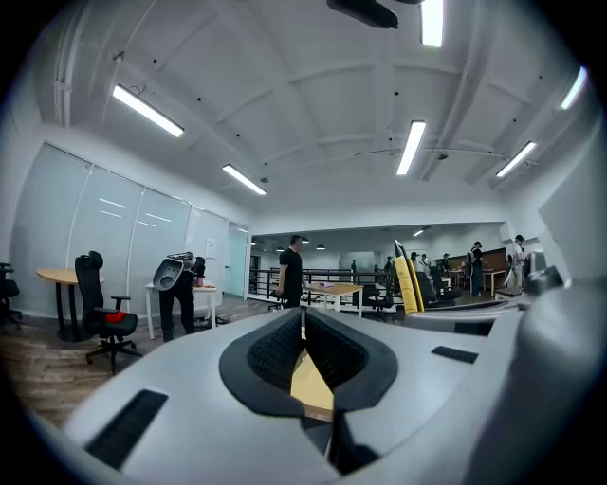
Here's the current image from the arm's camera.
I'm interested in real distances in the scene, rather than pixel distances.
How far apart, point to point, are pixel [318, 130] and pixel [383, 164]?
1.81 m
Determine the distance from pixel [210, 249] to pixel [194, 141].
2.38 m
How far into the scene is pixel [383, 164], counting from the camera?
2.99 m
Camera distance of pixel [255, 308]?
3.20 m
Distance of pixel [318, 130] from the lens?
2.37 m
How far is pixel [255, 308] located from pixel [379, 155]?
4.62 m
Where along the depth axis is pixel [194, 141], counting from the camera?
2.16 m
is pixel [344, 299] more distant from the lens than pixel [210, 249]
Yes
